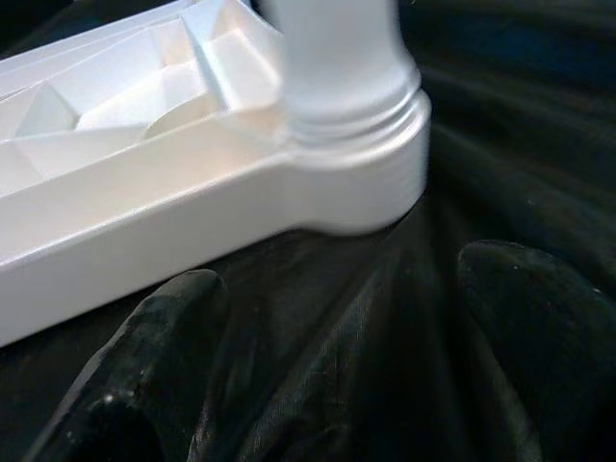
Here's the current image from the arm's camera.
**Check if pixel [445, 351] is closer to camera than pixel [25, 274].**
yes

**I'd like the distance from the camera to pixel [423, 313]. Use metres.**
0.111

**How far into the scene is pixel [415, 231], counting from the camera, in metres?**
0.134

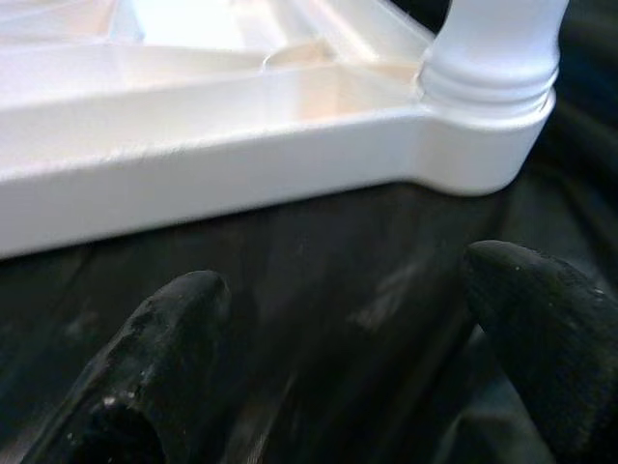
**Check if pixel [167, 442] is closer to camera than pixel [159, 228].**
yes

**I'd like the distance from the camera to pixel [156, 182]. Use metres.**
0.137

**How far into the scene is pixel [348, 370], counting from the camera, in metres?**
0.114

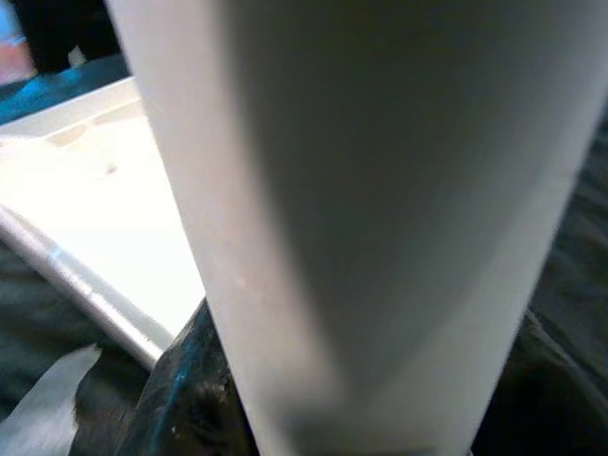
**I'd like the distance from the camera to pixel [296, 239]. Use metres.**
0.051

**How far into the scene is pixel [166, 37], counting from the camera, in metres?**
0.047

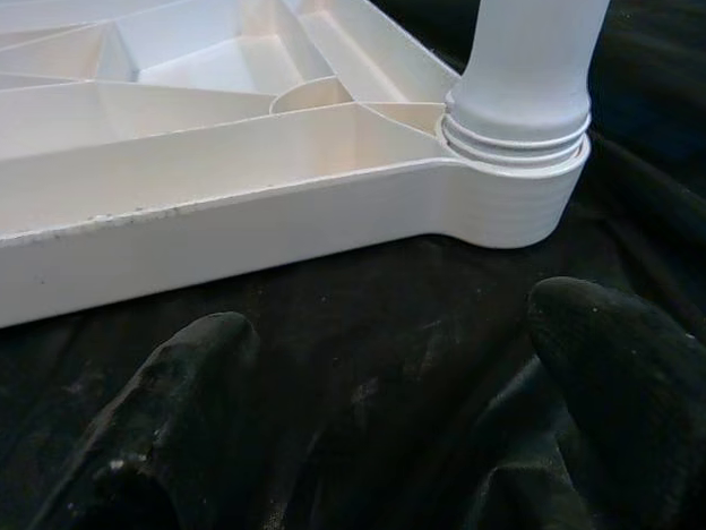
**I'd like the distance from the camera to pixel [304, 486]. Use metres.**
0.110

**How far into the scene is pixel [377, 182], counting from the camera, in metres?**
0.145

